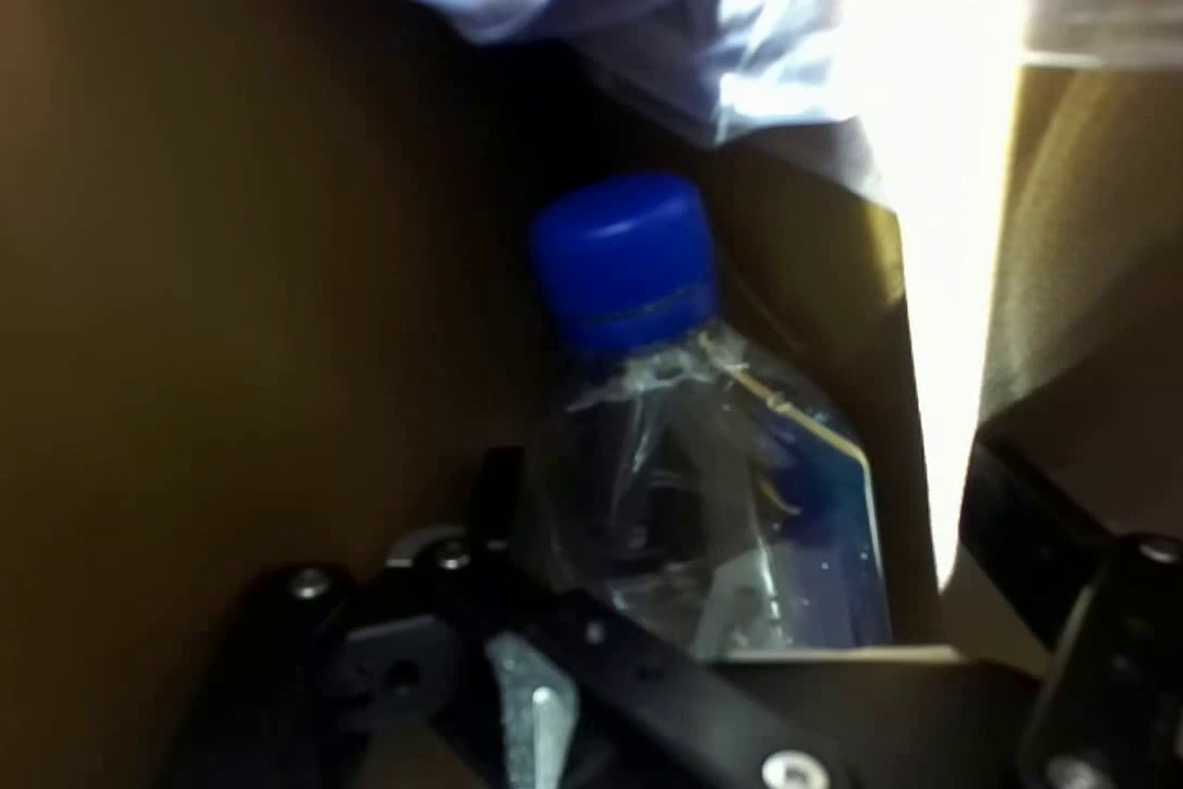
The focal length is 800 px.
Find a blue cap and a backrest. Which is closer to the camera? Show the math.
Blue cap: pixel (629, 263), depth ≈ 13.4 cm
Backrest: pixel (167, 362), depth ≈ 9.8 cm
Comparison: 9.8 < 13.4
Closer: backrest
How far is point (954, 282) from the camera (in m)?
0.139
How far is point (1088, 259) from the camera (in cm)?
13.0
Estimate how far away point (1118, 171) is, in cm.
12.1
